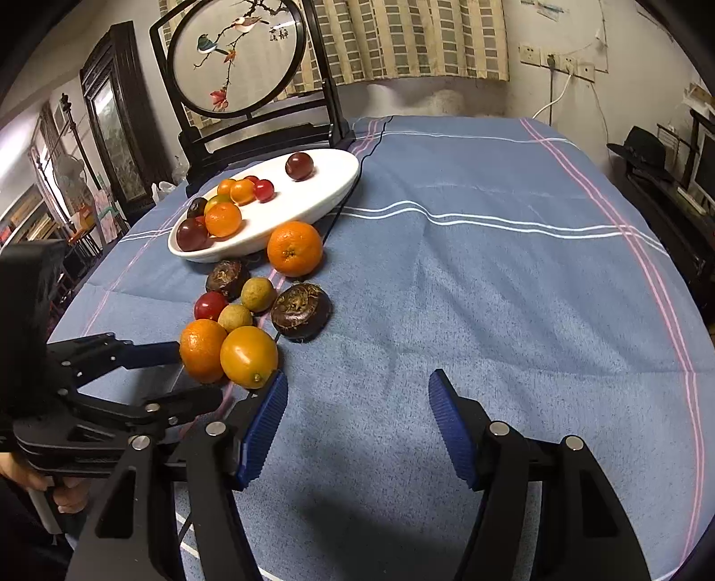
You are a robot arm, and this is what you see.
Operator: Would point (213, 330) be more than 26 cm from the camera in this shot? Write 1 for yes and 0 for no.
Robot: 0
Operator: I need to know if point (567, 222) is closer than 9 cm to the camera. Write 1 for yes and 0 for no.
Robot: 0
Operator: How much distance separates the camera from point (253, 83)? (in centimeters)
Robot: 35.8 cm
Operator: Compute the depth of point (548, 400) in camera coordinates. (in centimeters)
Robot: 11.7 cm
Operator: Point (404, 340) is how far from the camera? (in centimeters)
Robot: 16.7 cm
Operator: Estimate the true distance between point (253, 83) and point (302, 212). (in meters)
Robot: 0.383 m
